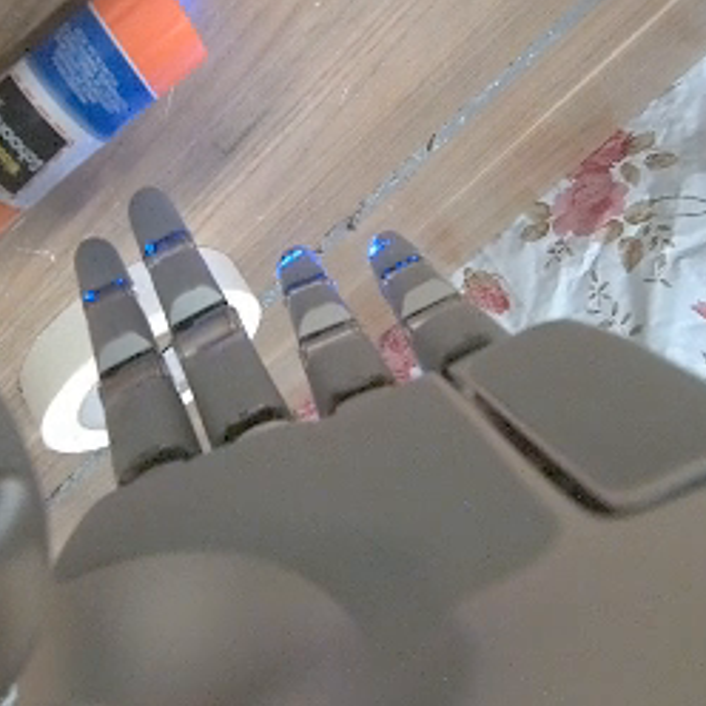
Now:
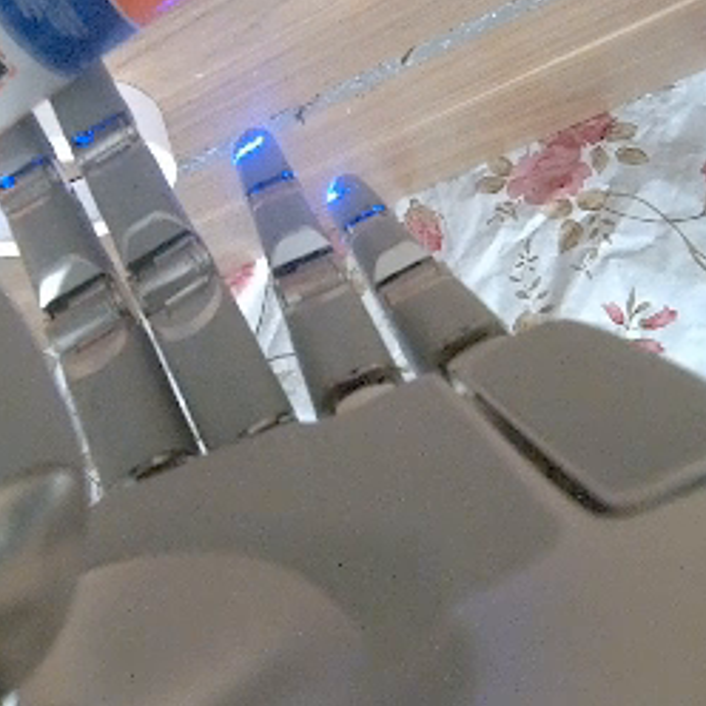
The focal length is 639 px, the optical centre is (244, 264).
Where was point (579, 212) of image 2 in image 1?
[631, 227]
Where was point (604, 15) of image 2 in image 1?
[592, 49]
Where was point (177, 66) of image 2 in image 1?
[242, 216]
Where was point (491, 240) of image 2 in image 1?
[555, 282]
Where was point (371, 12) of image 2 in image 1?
[393, 117]
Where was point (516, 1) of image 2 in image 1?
[513, 64]
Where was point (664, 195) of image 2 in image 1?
out of view
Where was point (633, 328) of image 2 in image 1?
out of view
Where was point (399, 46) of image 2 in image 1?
[423, 137]
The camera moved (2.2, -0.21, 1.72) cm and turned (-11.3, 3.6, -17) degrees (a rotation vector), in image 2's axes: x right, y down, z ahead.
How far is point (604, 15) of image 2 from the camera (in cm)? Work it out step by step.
Match in image 1: (592, 49)
Lens distortion: small, but non-square pixels can throw off triangulation
Estimated depth ≈ 34.6 cm
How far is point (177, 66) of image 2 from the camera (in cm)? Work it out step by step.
Match in image 1: (242, 216)
Lens distortion: small, but non-square pixels can throw off triangulation
Estimated depth ≈ 25.7 cm
